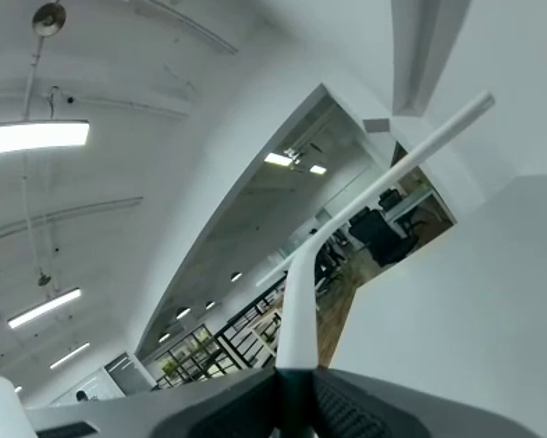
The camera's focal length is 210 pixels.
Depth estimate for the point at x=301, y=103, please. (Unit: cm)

184.6 centimetres

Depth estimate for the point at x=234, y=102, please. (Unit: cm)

219.4 centimetres

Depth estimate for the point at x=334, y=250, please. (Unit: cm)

514.3 centimetres

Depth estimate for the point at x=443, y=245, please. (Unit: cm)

69.8 centimetres

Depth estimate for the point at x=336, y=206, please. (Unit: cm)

527.5 centimetres

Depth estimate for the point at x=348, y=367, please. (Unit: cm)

46.2 centimetres

